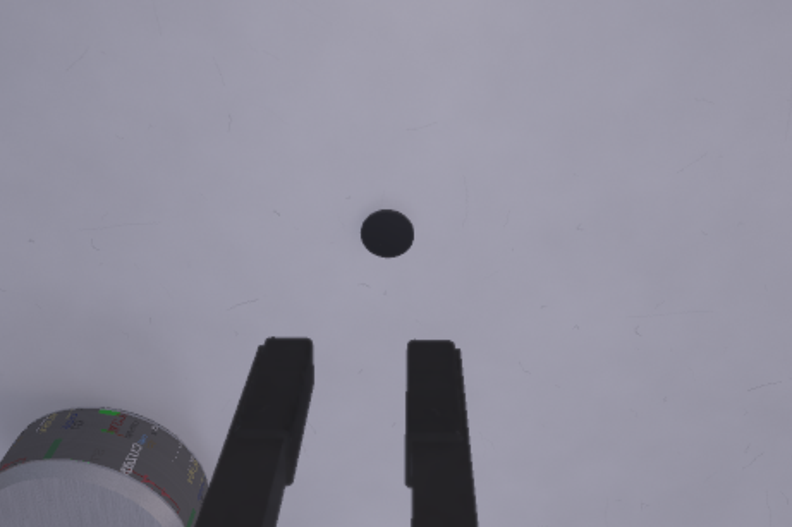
1. Tell me whether point (42,234) sits left of the fingers. (Y/N)
Y
2. Which way must you shift to be aligned with the can: left or right? Reply in plain English.
Easy: left.
3. What is the separation between the fingertips and the coin? Reply in plain English.
The fingertips are 4 inches from the coin.
4. What's the z-distance of the can from the camera? Reply in plain English.
10 inches, roughly.
5. Tell me the distance between the camera and point (42,234). Reply in plain English.
Looks like 10 inches.
